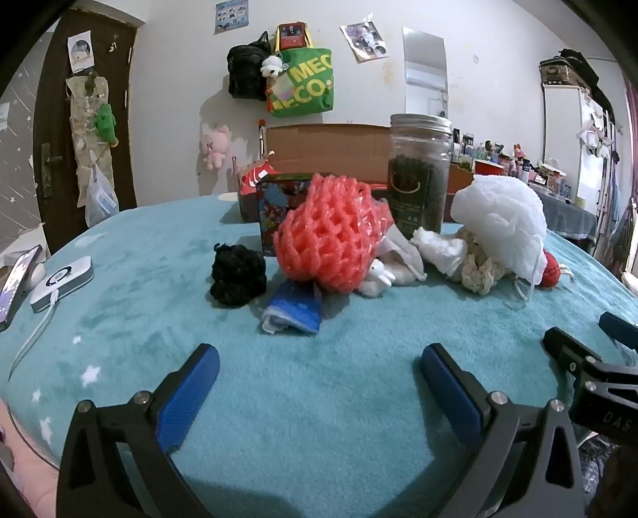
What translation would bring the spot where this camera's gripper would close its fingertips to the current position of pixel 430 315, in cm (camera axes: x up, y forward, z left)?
(1.1, 0.7, -6.8)

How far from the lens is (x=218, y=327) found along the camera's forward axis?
0.130 m

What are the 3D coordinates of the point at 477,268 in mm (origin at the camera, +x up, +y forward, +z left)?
(6, 154, -117)

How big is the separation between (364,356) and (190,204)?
47.5 cm

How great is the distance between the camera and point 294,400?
92 millimetres

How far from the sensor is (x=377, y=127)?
1.484ft

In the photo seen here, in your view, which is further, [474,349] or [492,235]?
[492,235]

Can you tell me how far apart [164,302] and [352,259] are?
0.132 m

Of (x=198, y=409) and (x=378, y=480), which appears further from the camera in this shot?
(x=198, y=409)

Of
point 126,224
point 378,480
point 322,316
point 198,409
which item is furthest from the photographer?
point 126,224

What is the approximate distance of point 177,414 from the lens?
0.216 ft

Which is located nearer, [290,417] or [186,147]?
[290,417]

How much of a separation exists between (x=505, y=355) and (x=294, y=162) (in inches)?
19.92

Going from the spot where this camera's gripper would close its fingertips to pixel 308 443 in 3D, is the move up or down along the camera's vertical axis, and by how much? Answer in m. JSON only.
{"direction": "down", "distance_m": 0.026}

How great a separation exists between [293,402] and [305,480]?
0.114ft

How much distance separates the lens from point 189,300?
15.1 centimetres

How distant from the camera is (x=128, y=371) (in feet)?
0.306

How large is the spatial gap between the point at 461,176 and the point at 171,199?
5.122ft

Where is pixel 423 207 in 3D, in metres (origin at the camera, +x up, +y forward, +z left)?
(0.058, 0.188, -0.088)

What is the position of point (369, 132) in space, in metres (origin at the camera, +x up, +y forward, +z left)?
(0.312, 0.458, -0.107)

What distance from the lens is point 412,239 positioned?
0.624ft

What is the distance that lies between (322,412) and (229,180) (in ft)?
4.746

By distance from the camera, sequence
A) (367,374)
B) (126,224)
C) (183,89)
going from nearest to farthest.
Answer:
(367,374), (126,224), (183,89)

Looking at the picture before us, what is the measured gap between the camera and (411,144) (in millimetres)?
169

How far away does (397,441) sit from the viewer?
73 millimetres

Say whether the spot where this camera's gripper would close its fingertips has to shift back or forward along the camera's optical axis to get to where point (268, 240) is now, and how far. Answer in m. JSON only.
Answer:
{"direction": "forward", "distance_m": 0.073}

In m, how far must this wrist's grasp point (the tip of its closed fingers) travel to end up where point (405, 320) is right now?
0.051
